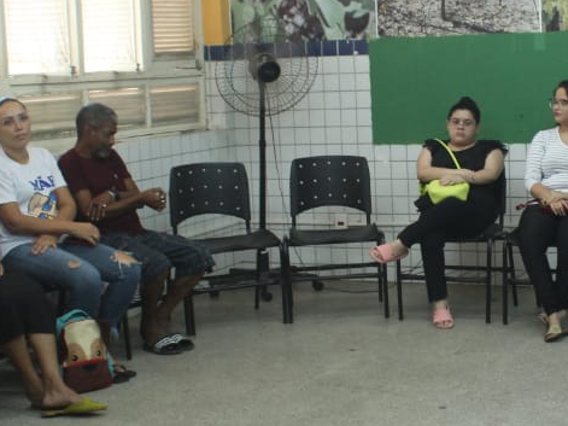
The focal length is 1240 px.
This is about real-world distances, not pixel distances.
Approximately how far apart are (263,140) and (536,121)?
1.53 m

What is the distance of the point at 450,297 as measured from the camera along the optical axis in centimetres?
670

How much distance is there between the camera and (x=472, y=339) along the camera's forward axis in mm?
5700

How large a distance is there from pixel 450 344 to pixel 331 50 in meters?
2.30

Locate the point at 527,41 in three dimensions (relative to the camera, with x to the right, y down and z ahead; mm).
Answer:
(1334, -942, 6704)

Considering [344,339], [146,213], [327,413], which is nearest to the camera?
[327,413]

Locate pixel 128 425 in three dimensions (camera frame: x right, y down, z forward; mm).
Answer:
(-563, 780, 4694)

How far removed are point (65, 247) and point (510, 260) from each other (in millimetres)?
2115

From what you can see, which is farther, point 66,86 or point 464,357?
point 66,86

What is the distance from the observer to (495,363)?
5.24 metres

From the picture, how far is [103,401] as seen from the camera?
198 inches

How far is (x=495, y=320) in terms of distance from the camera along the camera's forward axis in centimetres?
608

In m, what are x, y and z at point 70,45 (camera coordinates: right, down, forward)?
(-1.11, -0.88, 6.69)

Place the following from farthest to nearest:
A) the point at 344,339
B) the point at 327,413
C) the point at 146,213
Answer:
1. the point at 146,213
2. the point at 344,339
3. the point at 327,413

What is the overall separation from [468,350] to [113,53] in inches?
110

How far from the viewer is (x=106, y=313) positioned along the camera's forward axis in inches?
216

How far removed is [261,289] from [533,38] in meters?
2.03

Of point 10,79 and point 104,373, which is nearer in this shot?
point 104,373

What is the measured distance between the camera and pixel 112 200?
229 inches

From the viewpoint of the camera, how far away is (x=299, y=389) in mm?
5036

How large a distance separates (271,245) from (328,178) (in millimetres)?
632

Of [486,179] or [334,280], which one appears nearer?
[486,179]

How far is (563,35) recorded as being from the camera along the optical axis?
21.7ft
